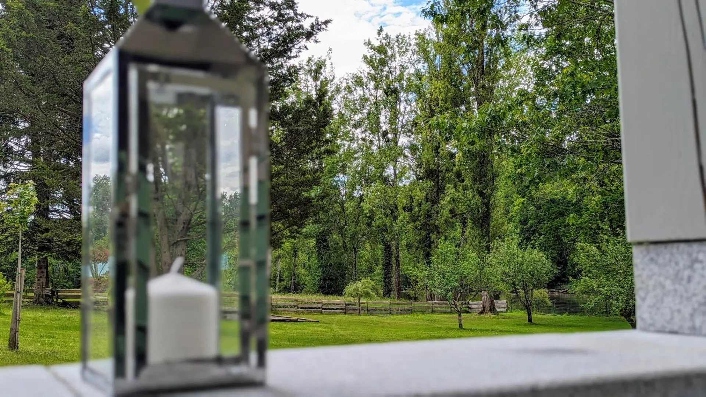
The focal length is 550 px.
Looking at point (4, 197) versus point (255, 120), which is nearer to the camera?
point (255, 120)

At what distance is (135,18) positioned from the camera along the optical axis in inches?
415

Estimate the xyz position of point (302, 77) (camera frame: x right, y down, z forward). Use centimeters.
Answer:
(-187, -452, 2042)

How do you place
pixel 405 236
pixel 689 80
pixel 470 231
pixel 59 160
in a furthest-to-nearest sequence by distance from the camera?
1. pixel 405 236
2. pixel 470 231
3. pixel 59 160
4. pixel 689 80

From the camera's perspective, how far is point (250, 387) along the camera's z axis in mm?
662

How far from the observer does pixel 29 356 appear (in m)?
9.27

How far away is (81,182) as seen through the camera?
11.5m

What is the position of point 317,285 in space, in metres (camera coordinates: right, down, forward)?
(-1.67, 4.16, 26.14)

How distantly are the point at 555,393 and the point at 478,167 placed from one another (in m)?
16.8

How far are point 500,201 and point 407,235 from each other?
14.3ft

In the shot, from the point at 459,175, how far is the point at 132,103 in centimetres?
1908

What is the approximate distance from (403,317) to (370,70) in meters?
9.61

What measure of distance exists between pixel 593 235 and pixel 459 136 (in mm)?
8707

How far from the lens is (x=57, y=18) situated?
487 inches

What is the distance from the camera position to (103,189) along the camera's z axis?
0.87 metres

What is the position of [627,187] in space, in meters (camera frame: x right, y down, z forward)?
(0.65, -0.03, 1.30)

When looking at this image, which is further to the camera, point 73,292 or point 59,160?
point 59,160

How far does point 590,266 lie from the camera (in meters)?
12.7

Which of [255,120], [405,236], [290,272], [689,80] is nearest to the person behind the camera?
[255,120]

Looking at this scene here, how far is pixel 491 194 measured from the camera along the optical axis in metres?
17.2

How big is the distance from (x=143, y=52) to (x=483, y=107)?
7.17m

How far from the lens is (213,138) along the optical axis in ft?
2.38

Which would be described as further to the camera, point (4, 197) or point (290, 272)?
point (290, 272)
